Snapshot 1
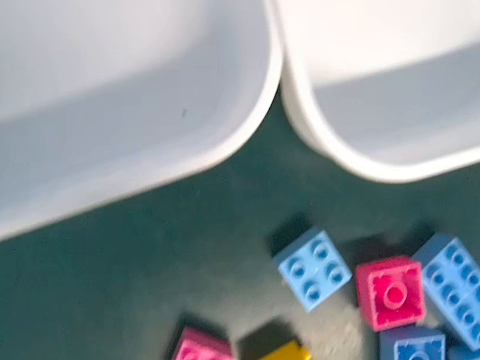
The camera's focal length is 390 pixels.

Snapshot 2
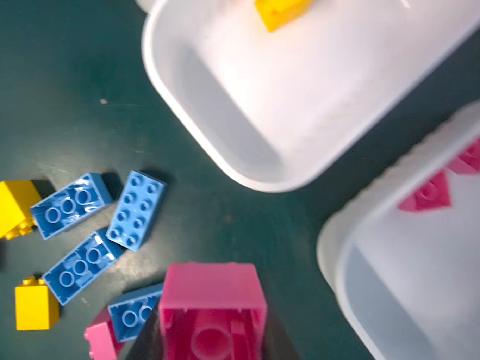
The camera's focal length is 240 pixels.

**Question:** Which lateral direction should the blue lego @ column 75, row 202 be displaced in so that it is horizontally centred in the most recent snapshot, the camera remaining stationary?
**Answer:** right

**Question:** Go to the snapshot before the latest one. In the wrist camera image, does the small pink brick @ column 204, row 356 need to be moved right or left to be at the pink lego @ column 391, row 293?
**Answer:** right

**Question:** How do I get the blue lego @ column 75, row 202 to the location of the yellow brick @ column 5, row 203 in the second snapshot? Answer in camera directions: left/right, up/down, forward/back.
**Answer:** 59 millimeters to the left; 1 millimeter down; 7 millimeters back

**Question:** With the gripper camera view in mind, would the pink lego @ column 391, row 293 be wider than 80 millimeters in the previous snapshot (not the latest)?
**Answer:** no

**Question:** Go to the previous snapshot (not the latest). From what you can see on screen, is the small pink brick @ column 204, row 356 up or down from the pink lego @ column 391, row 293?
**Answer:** down

